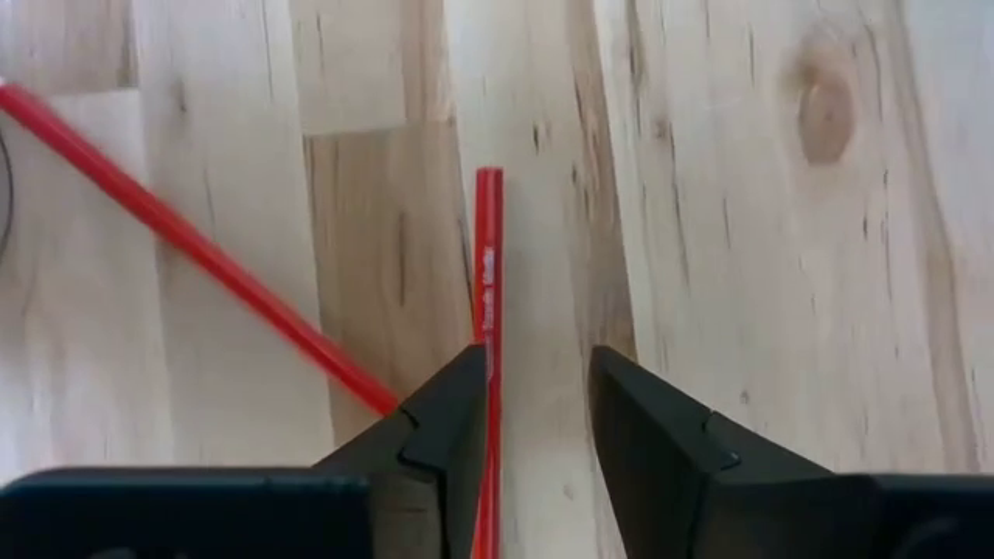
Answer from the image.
**Question:** What's the spacing between the jaw tips and the red pencil near 488,295?
**Answer:** approximately 3.6 cm

